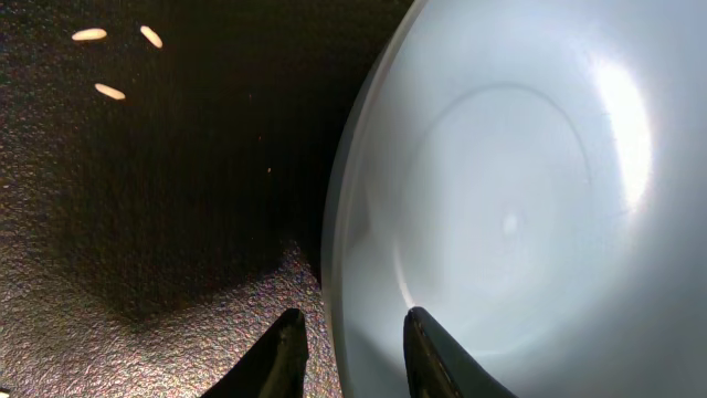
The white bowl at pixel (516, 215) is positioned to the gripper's right.
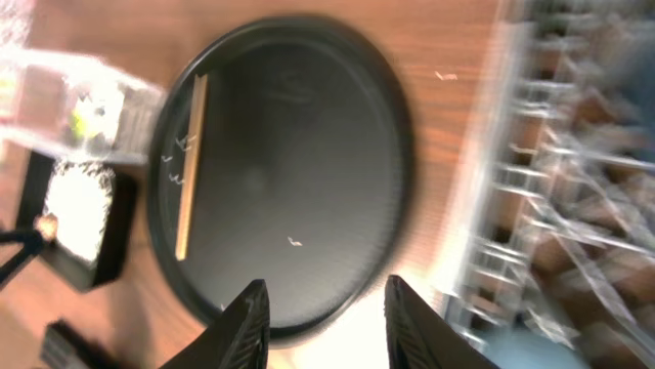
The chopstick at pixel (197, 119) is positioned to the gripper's left.
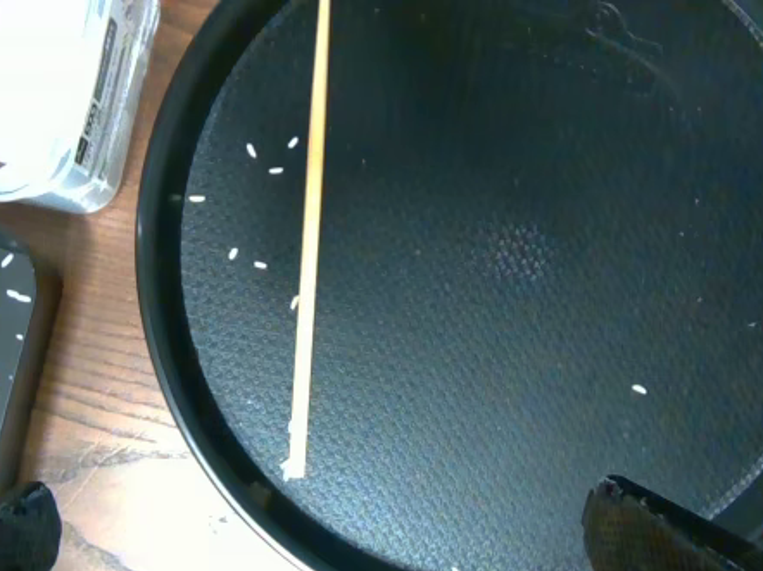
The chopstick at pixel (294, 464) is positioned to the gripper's left.
